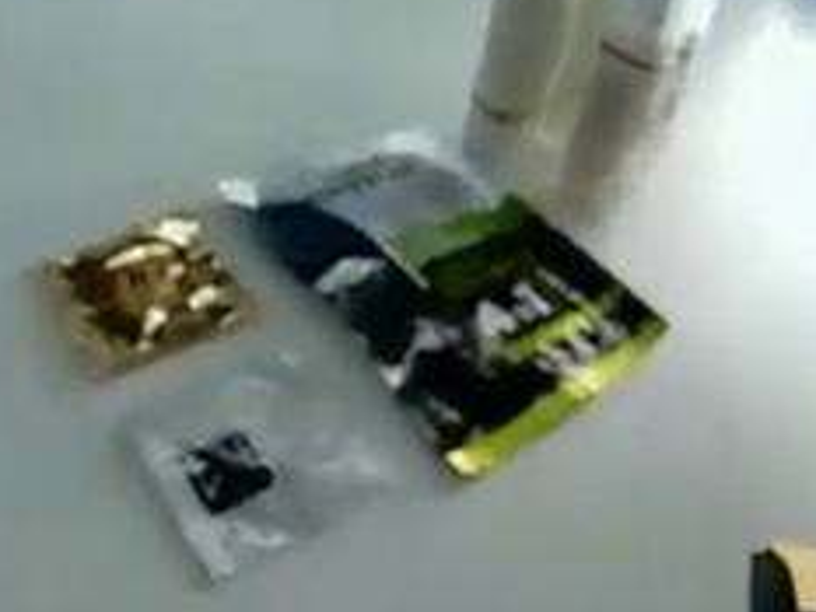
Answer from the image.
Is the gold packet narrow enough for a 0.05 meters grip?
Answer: no
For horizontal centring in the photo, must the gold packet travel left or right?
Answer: right
